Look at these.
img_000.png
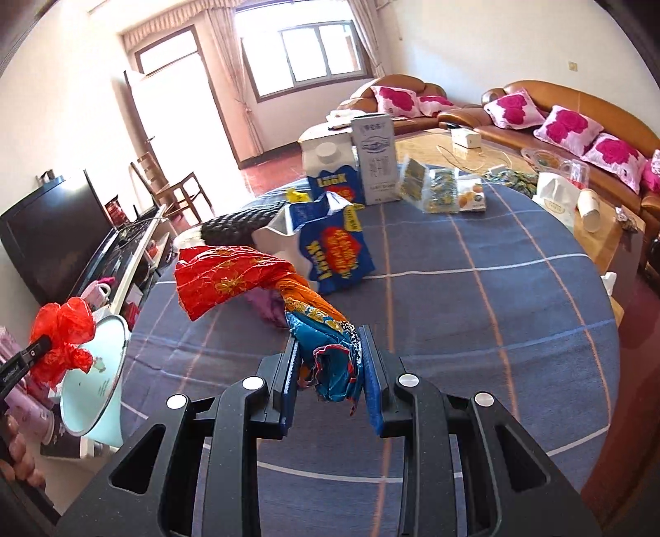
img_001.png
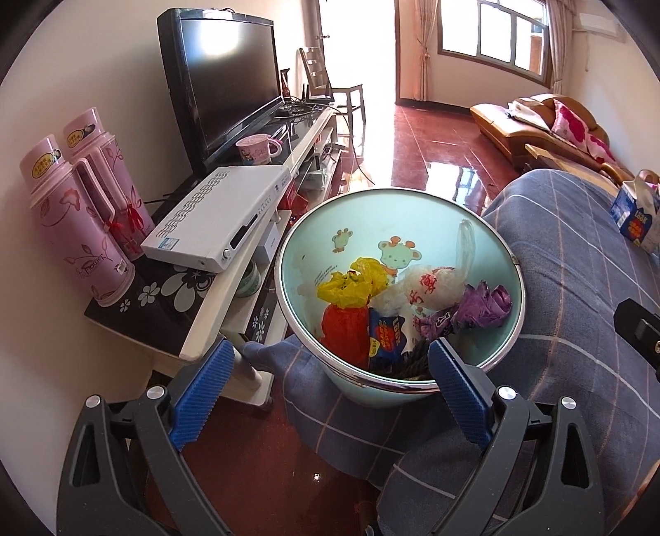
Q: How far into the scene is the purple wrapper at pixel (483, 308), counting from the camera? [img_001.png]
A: ~20 centimeters
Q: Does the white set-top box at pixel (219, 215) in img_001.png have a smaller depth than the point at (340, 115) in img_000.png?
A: yes
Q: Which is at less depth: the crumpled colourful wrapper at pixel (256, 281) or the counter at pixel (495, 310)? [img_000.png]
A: the crumpled colourful wrapper
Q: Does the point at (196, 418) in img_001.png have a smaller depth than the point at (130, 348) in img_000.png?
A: yes
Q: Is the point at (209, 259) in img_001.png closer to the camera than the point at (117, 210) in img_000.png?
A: yes
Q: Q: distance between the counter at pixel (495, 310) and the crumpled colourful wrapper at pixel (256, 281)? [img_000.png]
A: ~19 centimeters
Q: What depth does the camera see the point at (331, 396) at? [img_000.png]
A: ~10 centimeters
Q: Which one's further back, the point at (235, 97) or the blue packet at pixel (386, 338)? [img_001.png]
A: the point at (235, 97)
